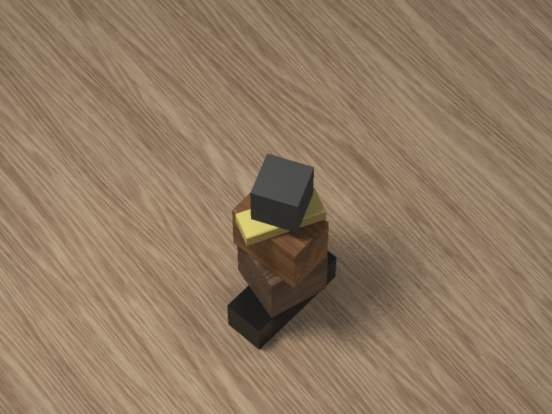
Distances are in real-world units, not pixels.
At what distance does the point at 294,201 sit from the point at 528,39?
39.6 centimetres

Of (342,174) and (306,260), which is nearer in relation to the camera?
(306,260)

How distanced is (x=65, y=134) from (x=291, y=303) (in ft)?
0.890

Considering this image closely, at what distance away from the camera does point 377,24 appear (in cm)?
161.8

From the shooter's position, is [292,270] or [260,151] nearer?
[292,270]

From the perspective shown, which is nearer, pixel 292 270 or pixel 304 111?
pixel 292 270

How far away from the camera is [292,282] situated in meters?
1.374

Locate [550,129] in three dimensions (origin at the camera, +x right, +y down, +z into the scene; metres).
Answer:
(0.237, -0.066, 1.558)

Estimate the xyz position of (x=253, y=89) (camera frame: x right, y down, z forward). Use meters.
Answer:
(-0.020, -0.103, 1.580)

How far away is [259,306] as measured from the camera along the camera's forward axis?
1.430 meters

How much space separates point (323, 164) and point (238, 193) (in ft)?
0.256

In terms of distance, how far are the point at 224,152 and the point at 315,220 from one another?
216 mm

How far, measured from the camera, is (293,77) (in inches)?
62.49

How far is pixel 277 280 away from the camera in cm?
138.4

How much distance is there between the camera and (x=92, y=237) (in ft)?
4.924

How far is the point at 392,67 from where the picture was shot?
159.3cm

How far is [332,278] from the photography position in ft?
4.846
